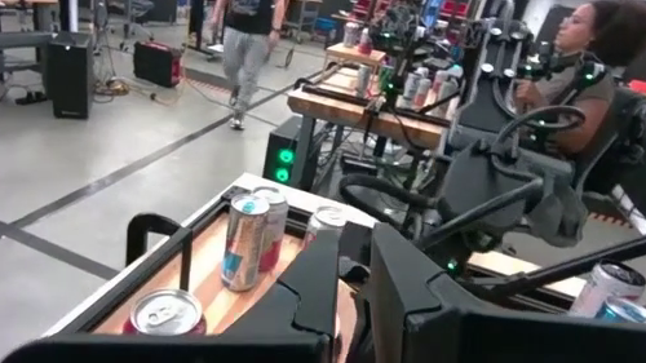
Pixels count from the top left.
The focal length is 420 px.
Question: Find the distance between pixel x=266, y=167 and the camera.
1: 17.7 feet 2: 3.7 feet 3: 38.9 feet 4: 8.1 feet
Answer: 4

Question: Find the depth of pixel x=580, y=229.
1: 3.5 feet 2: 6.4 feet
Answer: 2

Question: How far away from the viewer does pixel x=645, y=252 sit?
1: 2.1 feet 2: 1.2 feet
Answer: 1

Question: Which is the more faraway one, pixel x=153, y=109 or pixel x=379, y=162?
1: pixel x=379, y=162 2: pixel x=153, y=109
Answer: 2

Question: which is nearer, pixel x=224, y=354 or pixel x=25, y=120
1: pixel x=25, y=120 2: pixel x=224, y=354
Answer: 2

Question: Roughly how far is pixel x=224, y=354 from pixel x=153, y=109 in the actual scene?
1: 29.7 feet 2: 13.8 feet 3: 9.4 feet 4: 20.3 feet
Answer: 2

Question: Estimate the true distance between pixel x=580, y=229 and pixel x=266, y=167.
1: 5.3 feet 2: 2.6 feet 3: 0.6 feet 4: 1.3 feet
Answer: 1

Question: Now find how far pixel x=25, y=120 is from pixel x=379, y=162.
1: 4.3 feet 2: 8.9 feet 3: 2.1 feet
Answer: 2

